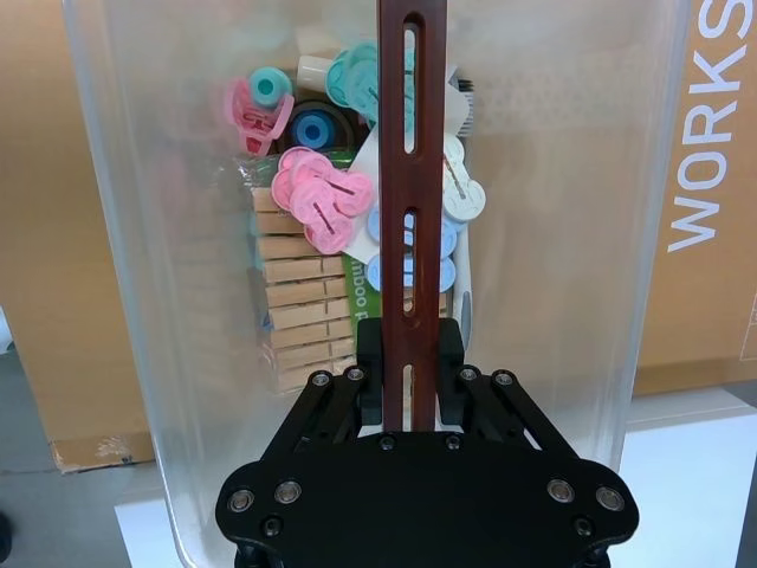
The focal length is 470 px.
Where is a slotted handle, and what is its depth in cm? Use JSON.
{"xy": [408, 178], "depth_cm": 15.2}
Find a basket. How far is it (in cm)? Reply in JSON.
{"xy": [556, 178], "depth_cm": 32.4}
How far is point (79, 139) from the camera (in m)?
0.282
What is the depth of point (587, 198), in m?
0.331
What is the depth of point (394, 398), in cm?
16.6
